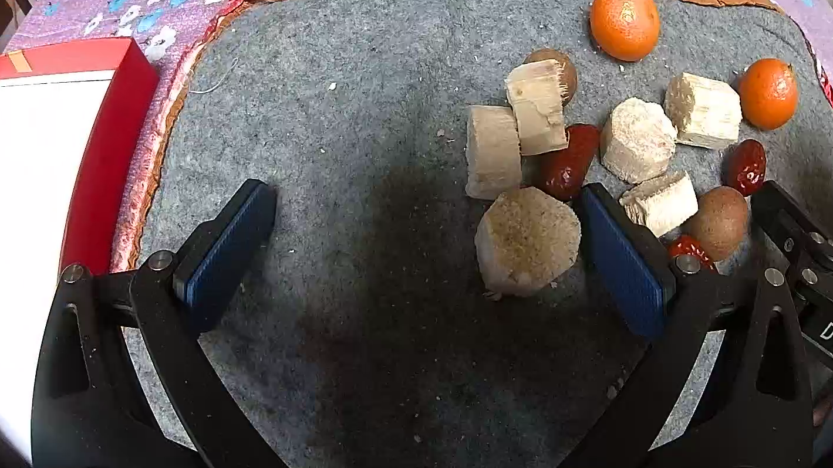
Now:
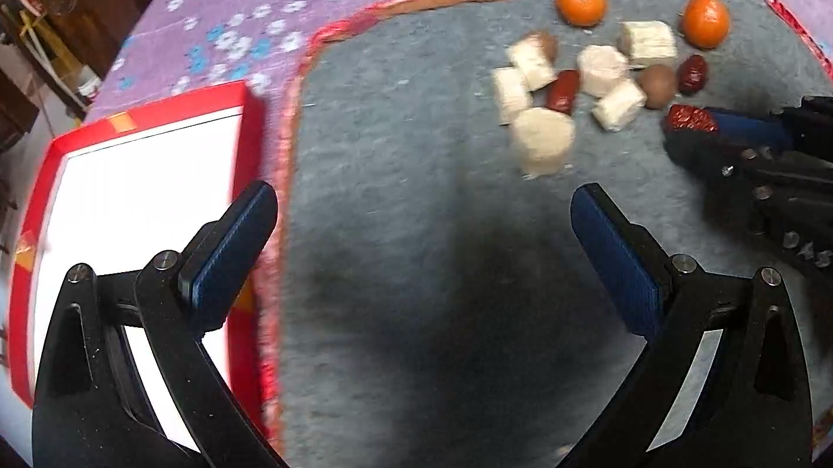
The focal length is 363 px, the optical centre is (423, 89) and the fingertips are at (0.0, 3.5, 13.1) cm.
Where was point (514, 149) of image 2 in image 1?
[475, 250]
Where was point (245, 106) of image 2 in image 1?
[118, 71]
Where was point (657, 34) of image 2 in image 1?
[724, 104]
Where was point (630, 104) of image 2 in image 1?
[685, 218]
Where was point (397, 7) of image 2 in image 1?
out of view
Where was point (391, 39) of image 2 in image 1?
[333, 14]
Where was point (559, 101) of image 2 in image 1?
[562, 173]
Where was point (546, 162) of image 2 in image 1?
[523, 289]
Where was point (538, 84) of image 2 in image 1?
[536, 142]
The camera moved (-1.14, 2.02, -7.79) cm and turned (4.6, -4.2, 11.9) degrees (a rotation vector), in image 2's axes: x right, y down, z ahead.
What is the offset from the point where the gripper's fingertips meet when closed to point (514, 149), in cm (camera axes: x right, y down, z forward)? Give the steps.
Match in image 1: (475, 250)
Lens distortion: small
Without the rotation = (475, 250) rotated by (-4.6, 4.2, -11.9) degrees = (542, 271)
Parallax in y = 271 − 149 = 122 px
Pixels from centre = 271 − 89 = 182 px
Depth = (focal length × move down − pixels from centre × move ahead) / parallax = (363 × 2.02 − 182 × (-7.79)) / 122 = (733.26 − (-1417.78)) / 122 = 2151.04 / 122 = 17.6 cm
Right of the camera = (x − centre x) × depth / focal length = (514 − 423) × 17.6 / 363 = 4.4 cm
Down from the camera = (y − centre y) × depth / focal length = (149 − 89) × 17.6 / 363 = 2.9 cm
From the fingertips = (right, down, depth) − fingertips = (4.4, 2.9, 17.6) − (0.0, 3.5, 13.1) = (4.4, -0.6, 4.5) cm
If I closed now, would that point be between the fingertips? no
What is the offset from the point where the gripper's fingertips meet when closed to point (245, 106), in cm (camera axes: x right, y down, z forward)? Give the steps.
Match in image 1: (118, 71)
Lens distortion: too large to triangulate
Depth ≈ 20.3 cm
Right of the camera ≈ -10.9 cm
Down from the camera ≈ 1.0 cm
From the fingertips = (right, down, depth) − fingertips = (-10.9, 1.0, 20.3) − (0.0, 3.5, 13.1) = (-10.9, -2.5, 7.2) cm
If I closed now, would that point be between the fingertips? no
